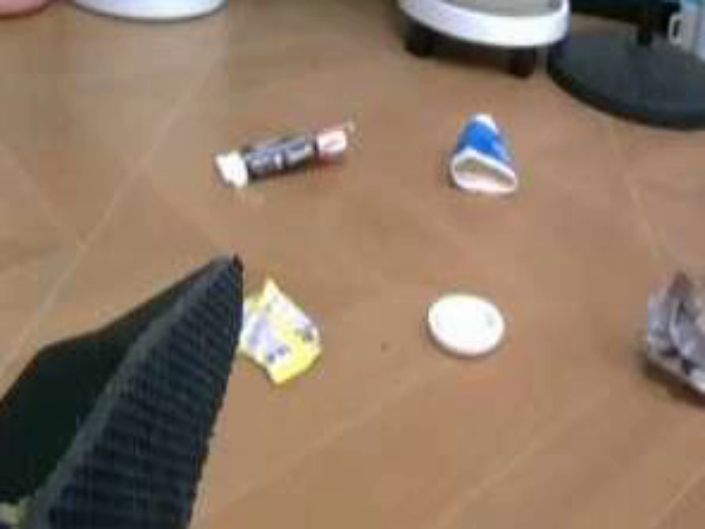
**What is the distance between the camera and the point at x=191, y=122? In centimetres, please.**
136.4 centimetres

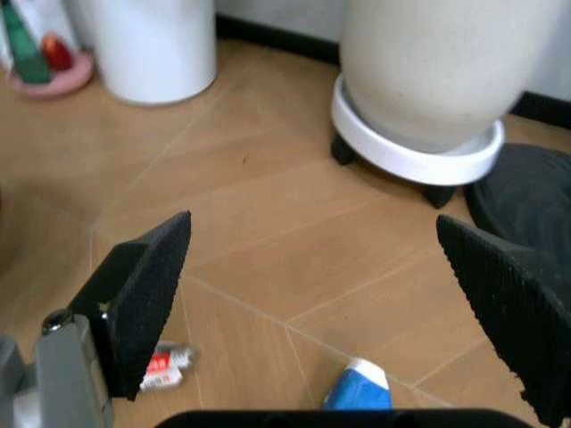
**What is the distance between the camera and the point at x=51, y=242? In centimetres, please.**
52.4 centimetres

